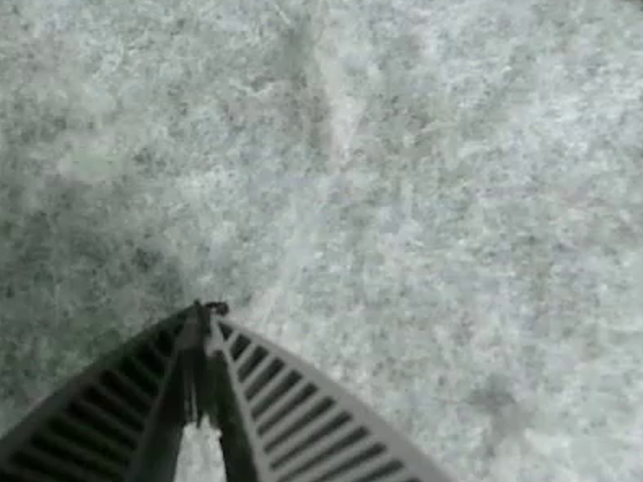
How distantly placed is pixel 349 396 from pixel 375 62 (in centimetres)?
6.8

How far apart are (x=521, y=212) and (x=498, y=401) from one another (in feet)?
0.117

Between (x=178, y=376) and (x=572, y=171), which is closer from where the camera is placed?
(x=178, y=376)

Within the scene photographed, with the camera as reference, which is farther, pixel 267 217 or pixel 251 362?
pixel 267 217

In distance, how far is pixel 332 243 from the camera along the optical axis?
0.455 feet

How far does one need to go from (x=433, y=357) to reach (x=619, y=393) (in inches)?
1.40

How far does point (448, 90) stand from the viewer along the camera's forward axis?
0.143 metres

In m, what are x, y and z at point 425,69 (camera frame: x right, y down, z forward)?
(0.020, -0.033, 0.142)

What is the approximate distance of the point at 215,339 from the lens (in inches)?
4.53

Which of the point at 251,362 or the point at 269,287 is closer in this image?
the point at 251,362

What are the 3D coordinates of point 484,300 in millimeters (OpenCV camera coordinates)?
(30, 11, 143)

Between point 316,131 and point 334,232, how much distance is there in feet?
0.063

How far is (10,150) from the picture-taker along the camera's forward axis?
0.129 m

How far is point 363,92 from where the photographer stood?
14.0 centimetres

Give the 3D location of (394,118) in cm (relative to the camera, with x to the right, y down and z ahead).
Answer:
(1.4, -2.3, 14.1)

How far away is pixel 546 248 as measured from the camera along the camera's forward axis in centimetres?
14.5

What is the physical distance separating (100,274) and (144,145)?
0.025 m

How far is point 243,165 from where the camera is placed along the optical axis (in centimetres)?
13.6

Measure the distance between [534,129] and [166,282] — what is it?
0.249 ft

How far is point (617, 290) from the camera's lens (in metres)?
0.147

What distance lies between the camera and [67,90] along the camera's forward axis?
0.429ft
